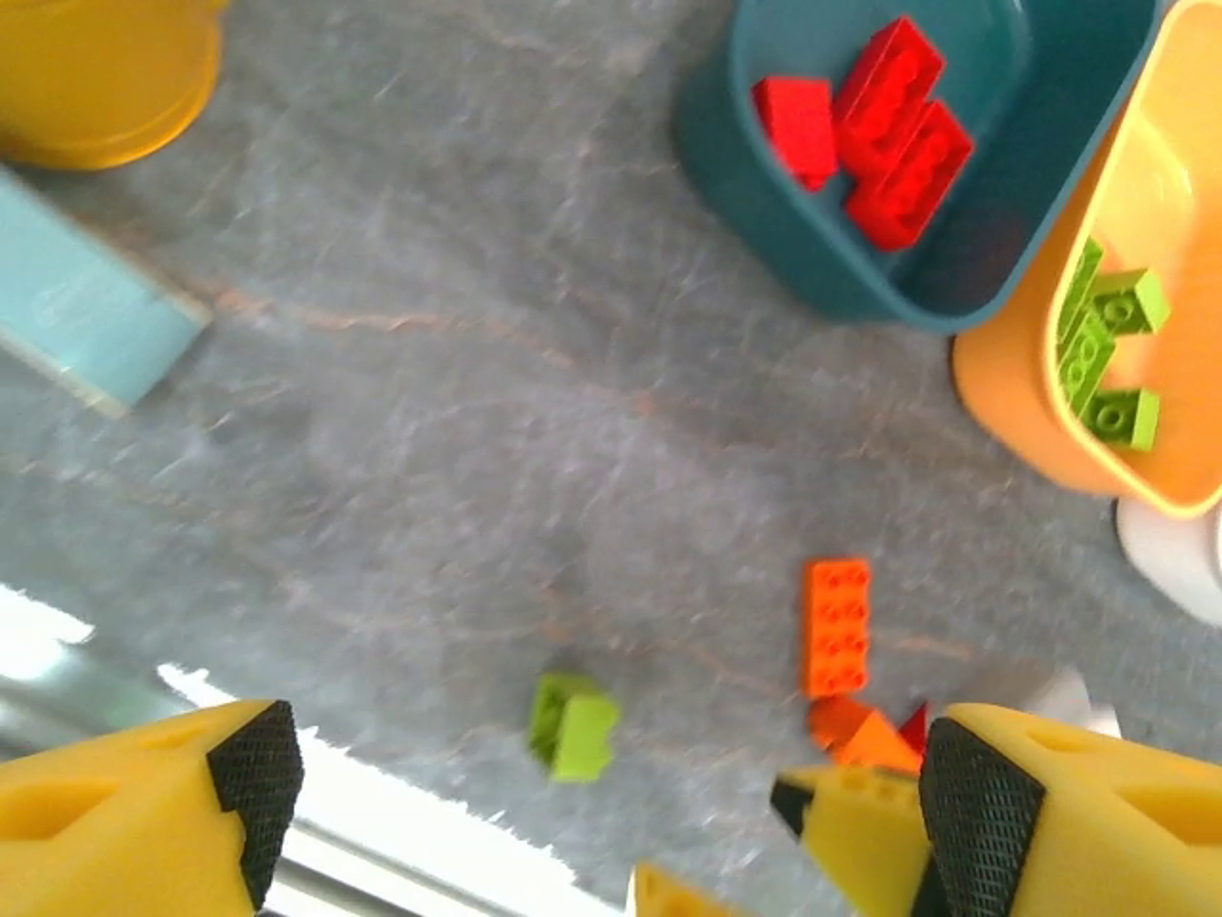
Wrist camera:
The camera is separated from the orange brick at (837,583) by 35 cm.
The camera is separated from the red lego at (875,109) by 33 cm.
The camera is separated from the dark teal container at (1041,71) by 39 cm.
